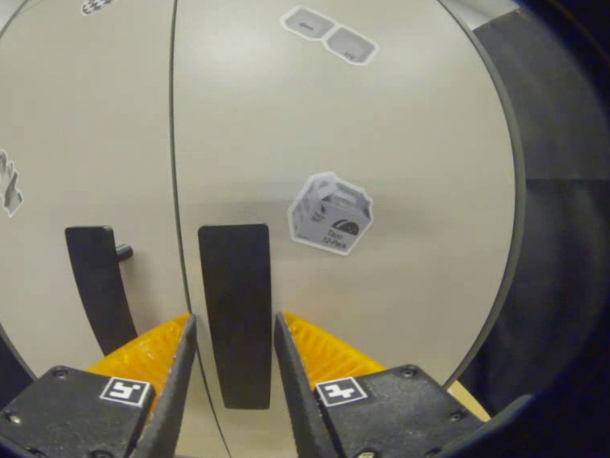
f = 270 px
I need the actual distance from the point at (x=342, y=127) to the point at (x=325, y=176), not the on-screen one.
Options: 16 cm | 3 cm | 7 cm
3 cm
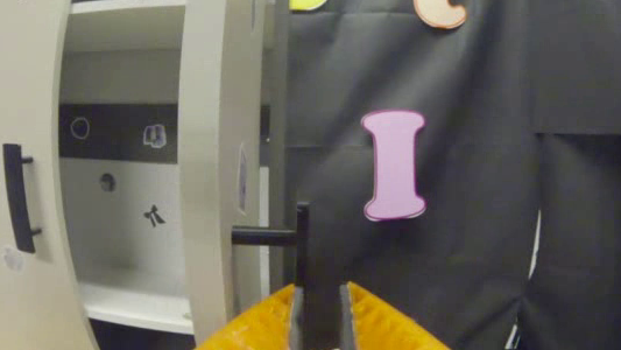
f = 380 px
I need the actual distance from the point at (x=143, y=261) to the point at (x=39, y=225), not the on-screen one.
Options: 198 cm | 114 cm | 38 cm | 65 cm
38 cm
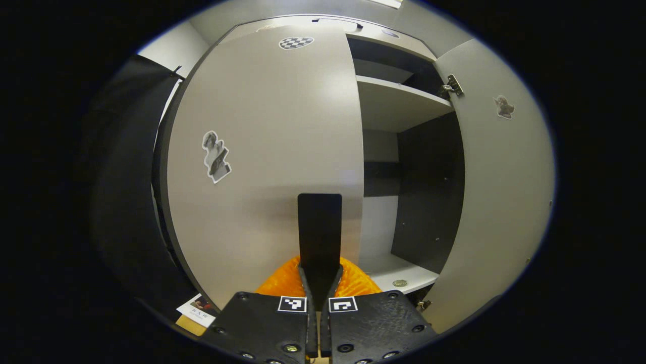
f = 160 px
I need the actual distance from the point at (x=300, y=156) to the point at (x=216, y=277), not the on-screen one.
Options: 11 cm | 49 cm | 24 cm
24 cm
